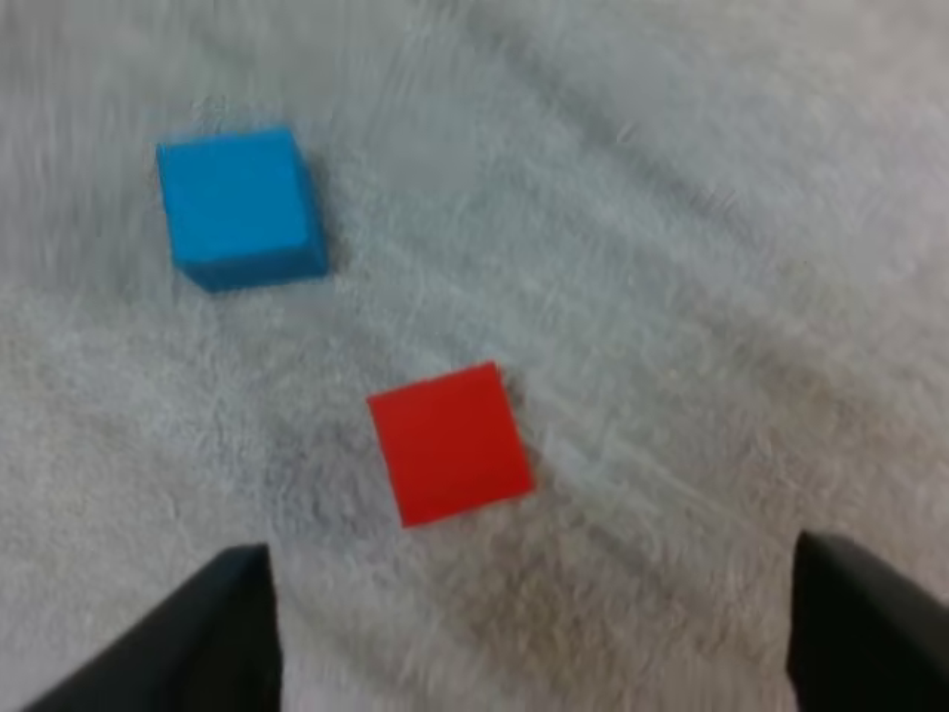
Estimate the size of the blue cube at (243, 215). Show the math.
Physical size ≈ 4.7 cm
Edge pixels: (230, 133), (255, 285)
Size in the image = √((255 - 230)² + (285 - 133)²) = 154 px
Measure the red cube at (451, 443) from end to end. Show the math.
Physical size ≈ 4.2 cm
Edge pixels: (433, 379), (470, 509)
Size in the image = √((470 - 433)² + (509 - 379)²) = 135 px
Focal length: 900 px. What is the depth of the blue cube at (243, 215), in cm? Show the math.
Depth = focal length · physical size / size in the image = 900 · 4.7 / 154 = 27.5 cm
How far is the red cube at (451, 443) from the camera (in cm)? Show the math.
Depth = focal length · physical size / size in the image = 900 · 4.2 / 135 = 28.0 cm
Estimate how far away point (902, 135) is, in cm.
31.1
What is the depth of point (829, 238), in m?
0.31
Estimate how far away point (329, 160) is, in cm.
30.0
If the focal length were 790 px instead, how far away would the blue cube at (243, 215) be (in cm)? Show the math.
Depth = focal length · physical size / size in the image = 790 · 4.7 / 154 = 24.1 cm
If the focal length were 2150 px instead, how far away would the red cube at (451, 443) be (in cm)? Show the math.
Depth = focal length · physical size / size in the image = 2150 · 4.2 / 135 = 66.9 cm
